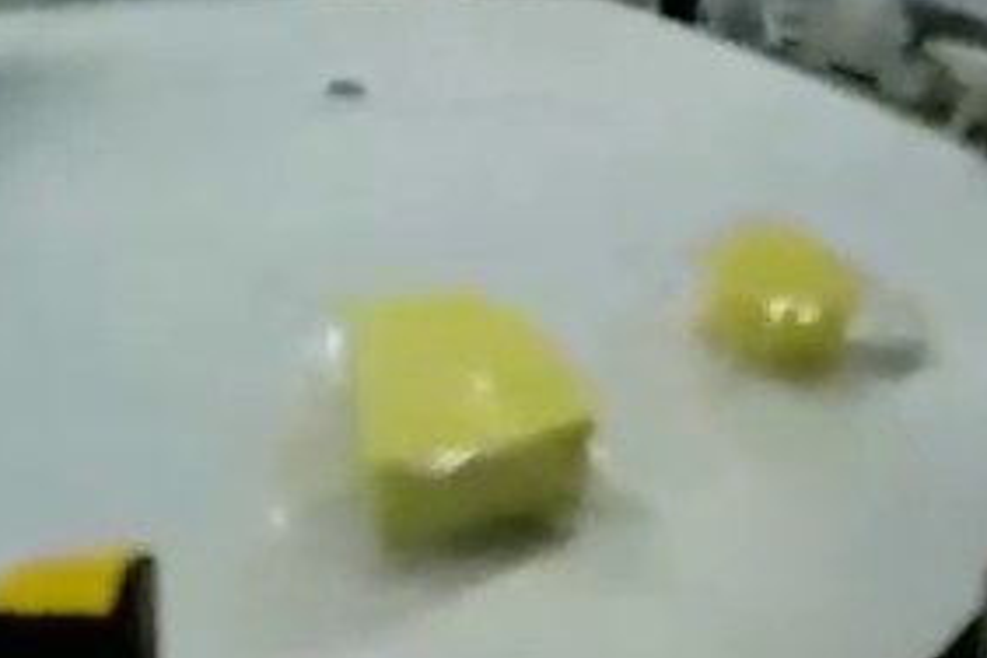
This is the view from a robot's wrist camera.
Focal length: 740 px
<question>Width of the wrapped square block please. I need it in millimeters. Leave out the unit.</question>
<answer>75</answer>
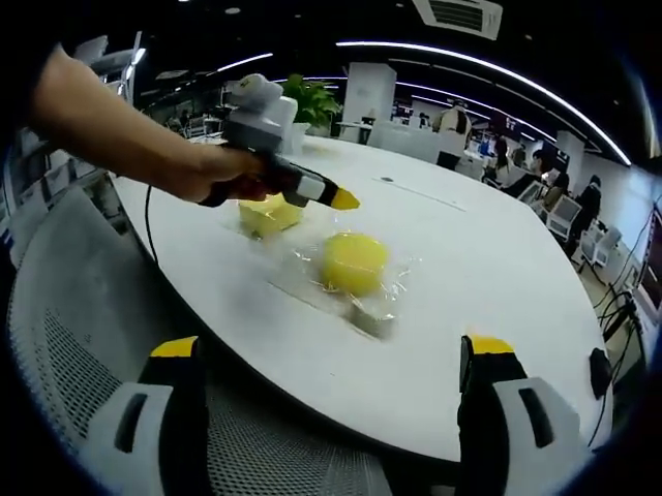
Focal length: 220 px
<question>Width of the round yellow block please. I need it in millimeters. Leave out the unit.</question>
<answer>72</answer>
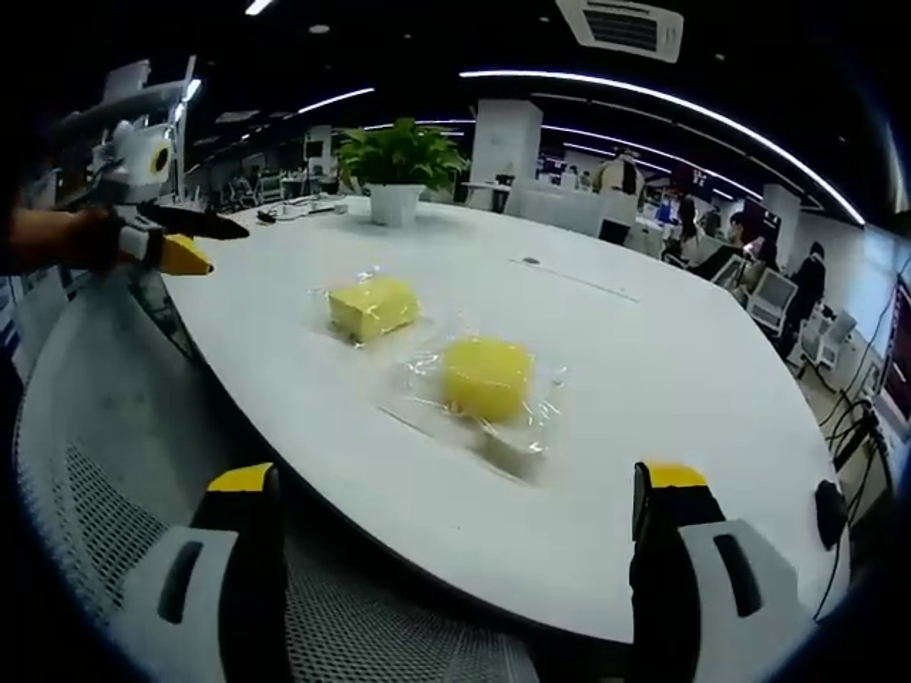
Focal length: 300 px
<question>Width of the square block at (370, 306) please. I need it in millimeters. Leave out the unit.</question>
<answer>100</answer>
